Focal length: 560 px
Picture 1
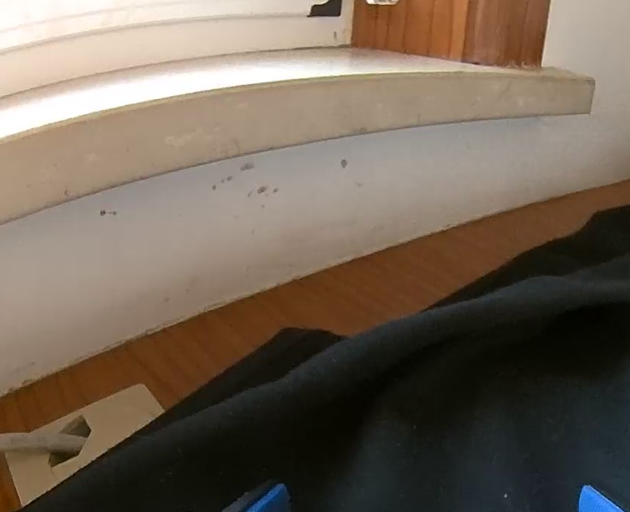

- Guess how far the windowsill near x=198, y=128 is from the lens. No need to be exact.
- 0.20 meters
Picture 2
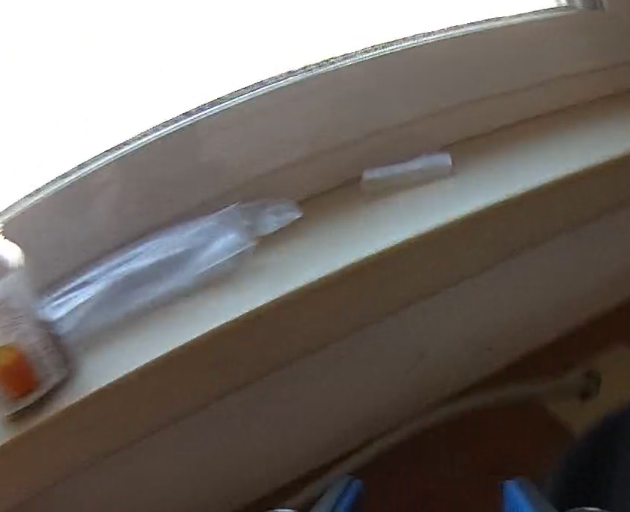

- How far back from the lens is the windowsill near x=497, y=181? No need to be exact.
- 0.26 meters
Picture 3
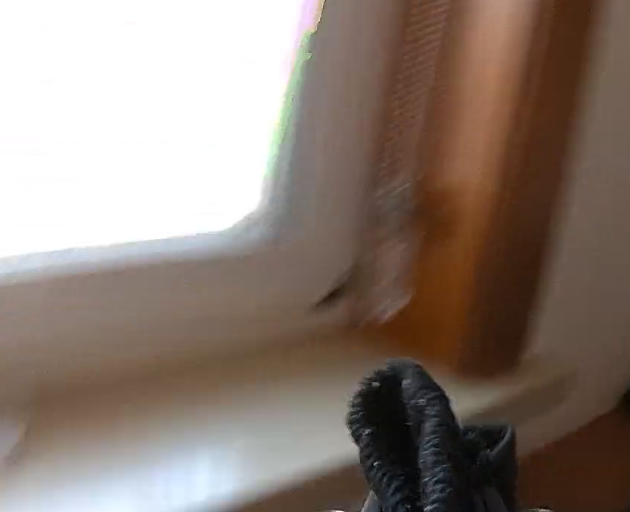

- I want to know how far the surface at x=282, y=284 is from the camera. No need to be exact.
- 0.38 meters
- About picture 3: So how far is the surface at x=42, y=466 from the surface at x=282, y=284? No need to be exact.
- 0.20 meters
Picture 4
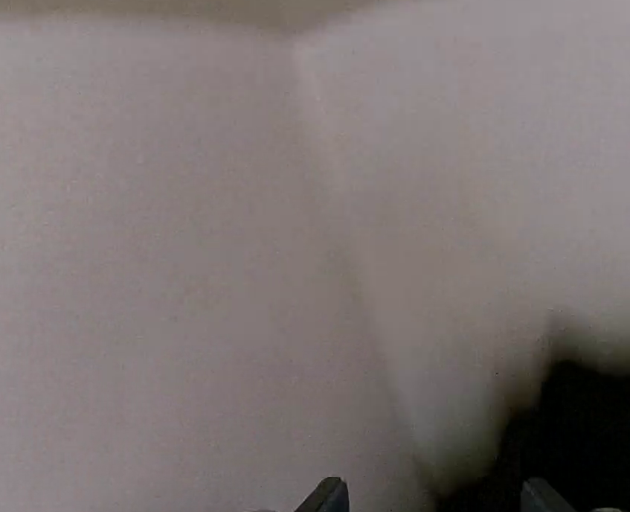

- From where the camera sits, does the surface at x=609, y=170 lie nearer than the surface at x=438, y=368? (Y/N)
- Y
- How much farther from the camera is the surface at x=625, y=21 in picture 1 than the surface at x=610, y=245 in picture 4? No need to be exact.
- 0.08 meters
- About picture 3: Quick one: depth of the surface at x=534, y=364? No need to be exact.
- 0.39 meters
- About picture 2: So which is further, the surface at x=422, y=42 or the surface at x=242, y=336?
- the surface at x=422, y=42
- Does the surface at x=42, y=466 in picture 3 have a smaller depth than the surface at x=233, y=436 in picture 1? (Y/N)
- N
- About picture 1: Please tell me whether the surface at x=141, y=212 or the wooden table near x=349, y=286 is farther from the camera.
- the wooden table near x=349, y=286
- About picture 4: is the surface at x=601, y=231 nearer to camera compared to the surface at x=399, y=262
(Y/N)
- Y
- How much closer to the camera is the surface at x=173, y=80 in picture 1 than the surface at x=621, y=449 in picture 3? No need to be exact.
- 0.26 meters
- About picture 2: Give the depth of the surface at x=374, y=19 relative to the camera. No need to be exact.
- 0.36 meters
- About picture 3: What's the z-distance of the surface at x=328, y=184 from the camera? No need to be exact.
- 0.38 meters
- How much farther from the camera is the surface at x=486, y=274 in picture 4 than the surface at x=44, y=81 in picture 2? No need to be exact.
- 0.08 meters
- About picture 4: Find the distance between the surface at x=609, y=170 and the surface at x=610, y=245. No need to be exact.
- 0.06 meters
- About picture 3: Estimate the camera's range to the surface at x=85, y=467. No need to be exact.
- 0.24 meters
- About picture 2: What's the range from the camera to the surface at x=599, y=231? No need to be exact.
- 0.31 meters
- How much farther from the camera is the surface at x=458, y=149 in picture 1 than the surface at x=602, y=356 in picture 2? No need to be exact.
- 0.07 meters
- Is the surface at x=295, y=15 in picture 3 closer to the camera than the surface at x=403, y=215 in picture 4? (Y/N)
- Y
